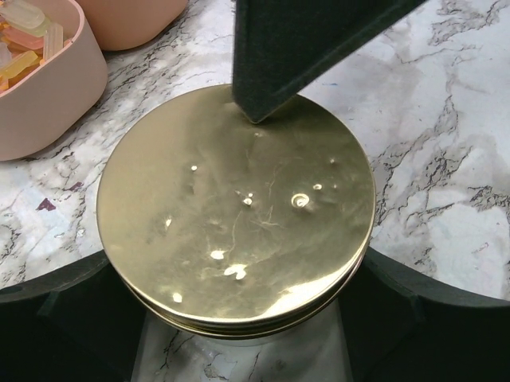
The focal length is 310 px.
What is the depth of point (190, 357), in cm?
12.9
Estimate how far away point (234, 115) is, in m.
0.104
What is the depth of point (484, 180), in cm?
17.1
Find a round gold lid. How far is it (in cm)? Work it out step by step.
Pixel: (234, 222)
Edge pixels: (98, 198), (374, 215)
Size in the image = √((374 - 98)² + (215 - 198)²) = 277 px
Physical size ≈ 7.8 cm
Distance from the camera = focal length × physical size / size in the image = 310 × 7.8 / 277 = 8.7 cm
